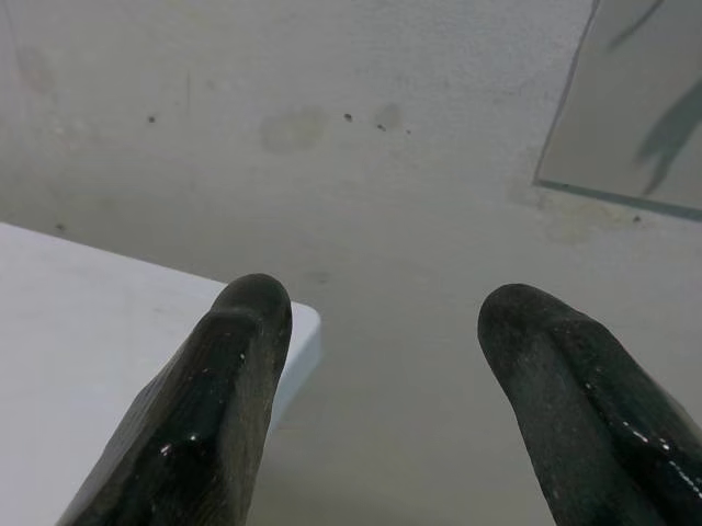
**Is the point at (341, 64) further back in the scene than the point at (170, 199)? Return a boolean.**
false

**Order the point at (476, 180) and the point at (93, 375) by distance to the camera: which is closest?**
the point at (93, 375)

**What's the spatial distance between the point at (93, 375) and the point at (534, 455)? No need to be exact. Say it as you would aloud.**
twelve inches

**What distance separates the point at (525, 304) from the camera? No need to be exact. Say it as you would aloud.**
four inches

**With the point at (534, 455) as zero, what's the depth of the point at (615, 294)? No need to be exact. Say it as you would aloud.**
fourteen inches

